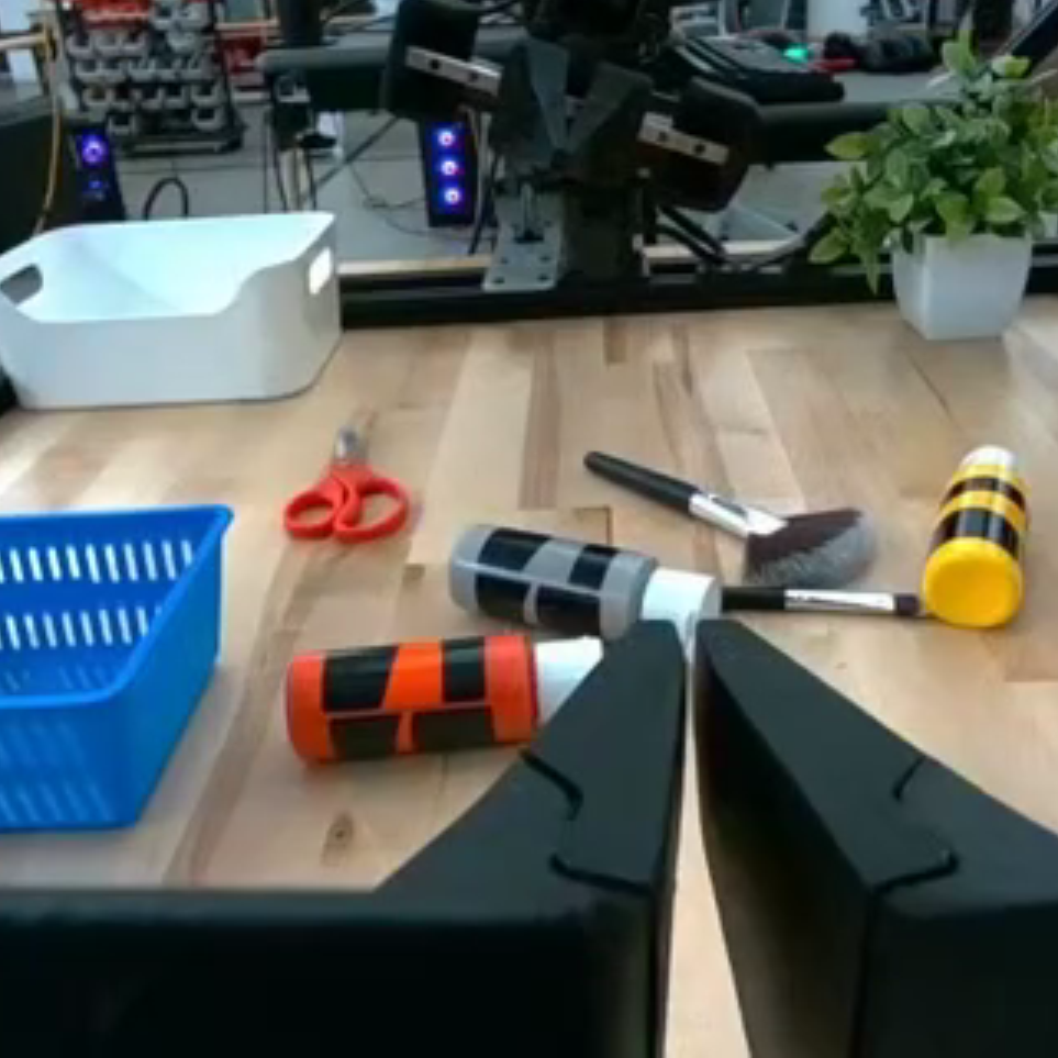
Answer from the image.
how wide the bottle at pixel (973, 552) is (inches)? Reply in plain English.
Edge to edge, the bottle at pixel (973, 552) spans 1.2 inches.

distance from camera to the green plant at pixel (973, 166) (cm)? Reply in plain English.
In this image, the depth of the green plant at pixel (973, 166) is roughly 59.7 centimetres.

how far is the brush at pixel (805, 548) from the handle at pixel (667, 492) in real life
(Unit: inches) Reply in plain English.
From the handle at pixel (667, 492) to the brush at pixel (805, 548) it is 3.3 inches.

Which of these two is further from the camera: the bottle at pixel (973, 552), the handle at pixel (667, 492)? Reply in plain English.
Depth comparison of the bottle at pixel (973, 552) and the handle at pixel (667, 492): the farther is the handle.

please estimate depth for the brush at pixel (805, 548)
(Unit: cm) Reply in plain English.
The brush at pixel (805, 548) has a depth from the camera of 41.7 centimetres.

